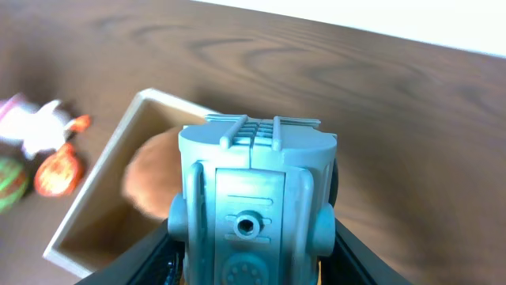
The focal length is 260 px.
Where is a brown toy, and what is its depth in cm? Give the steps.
Location: (152, 178)
Edges: (151, 138), (151, 217)
Size in the image = 217 - 138 = 79 px
Physical size ~ 8.7 cm
Distance = focal length * physical size / size in the image = 260 * 8.7 / 79 = 28.6 cm
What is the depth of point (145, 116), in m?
0.293
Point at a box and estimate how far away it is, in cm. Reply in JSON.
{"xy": [104, 226], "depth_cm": 29.2}
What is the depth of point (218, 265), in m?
0.075
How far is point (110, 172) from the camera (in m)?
0.272
